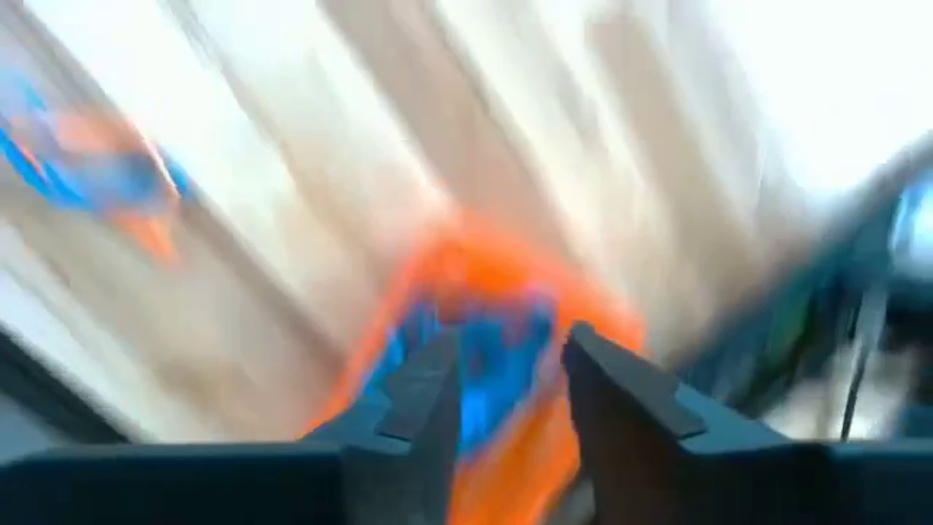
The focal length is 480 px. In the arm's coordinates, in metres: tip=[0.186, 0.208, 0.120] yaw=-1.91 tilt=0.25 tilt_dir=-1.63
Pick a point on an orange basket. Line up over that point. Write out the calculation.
Orange basket: pixel (474, 261)
Spot straight below the gripper: (433, 226)
Gap right in the picture: about 0.019 m
Gap up in the picture: about -0.019 m
Picture right, in the arm's axes = (cos(yaw), sin(yaw)) = (cos(-1.91), sin(-1.91)) = (-0.333, -0.943)
Picture up, in the arm's axes = (-sin(yaw), cos(yaw)) = (0.943, -0.333)
Move = gap right * picture right + gap up * picture up = 0.019 * (-0.333, -0.943) + (-0.019) * (0.943, -0.333) = (-0.024, -0.012) m
Goal = tip + move = (0.186, 0.208) + (-0.024, -0.012) = (0.162, 0.196) m
Length of the move = sqrt((-0.024)^2 + (-0.012)^2) = 0.027 m
Lined up before moving (within 0.02 m)? 0.027 >= 0.02, so no
